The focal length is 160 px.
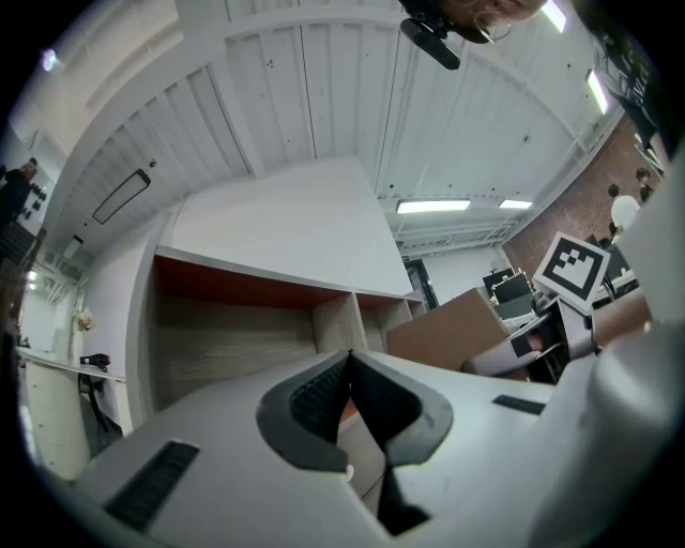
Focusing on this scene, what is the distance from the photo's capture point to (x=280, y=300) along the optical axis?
27.8cm

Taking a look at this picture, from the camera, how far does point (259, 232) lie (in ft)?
3.522

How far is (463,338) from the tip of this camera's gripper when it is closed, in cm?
14.7

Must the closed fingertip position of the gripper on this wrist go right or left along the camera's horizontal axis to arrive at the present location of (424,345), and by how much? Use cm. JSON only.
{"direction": "right", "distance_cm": 9.7}

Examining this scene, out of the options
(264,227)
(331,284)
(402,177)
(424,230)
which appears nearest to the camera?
(331,284)

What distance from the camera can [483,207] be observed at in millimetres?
2323

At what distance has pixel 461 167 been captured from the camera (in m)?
1.781

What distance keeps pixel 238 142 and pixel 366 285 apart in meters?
1.727

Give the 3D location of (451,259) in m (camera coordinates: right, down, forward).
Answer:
(2.859, -0.325, 3.912)

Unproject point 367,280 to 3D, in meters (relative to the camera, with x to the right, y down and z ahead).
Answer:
(0.129, 0.054, 0.923)

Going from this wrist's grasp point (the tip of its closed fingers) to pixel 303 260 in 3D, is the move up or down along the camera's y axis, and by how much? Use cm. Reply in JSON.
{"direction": "up", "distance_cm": 12.1}

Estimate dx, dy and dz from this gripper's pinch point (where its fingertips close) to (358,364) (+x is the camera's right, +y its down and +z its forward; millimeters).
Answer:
(0, 6, -15)

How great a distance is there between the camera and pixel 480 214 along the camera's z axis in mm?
2749

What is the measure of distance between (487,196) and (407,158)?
7.091 feet

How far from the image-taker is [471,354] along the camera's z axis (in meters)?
0.145

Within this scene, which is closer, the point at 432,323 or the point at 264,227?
the point at 432,323

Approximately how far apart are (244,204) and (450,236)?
4028 millimetres

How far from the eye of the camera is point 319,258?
985mm

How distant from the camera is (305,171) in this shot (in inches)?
53.92

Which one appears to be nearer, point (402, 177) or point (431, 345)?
point (431, 345)

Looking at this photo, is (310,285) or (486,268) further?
(486,268)

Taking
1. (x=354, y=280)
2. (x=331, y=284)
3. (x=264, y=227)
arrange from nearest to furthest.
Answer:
(x=331, y=284)
(x=354, y=280)
(x=264, y=227)

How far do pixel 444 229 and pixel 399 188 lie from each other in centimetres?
148.6

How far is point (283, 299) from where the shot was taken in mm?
277

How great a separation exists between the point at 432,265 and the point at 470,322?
4237mm

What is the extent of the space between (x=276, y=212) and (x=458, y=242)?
14.247 feet

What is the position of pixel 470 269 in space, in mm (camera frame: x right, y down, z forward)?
(3428, -65, 3790)
